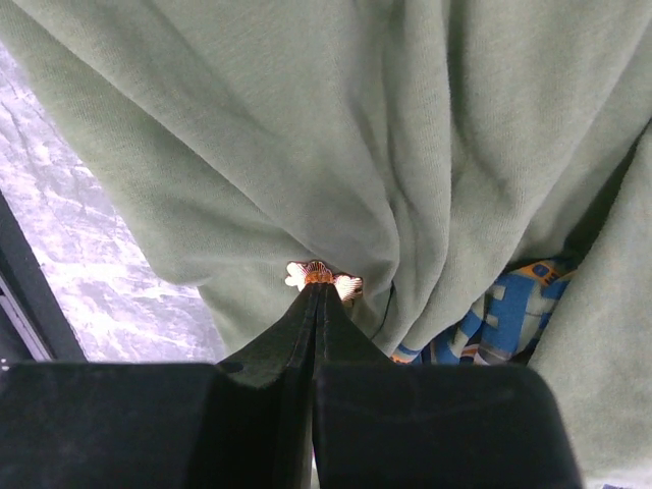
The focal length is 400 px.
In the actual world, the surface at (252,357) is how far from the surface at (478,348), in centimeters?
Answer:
9.3 centimeters
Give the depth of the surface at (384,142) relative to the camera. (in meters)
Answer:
0.106 meters
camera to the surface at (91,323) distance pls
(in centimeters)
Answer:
17.4 centimeters
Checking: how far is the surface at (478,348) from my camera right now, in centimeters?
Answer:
14.3 centimeters
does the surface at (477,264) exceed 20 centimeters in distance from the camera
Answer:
no
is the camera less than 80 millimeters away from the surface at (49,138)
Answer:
no
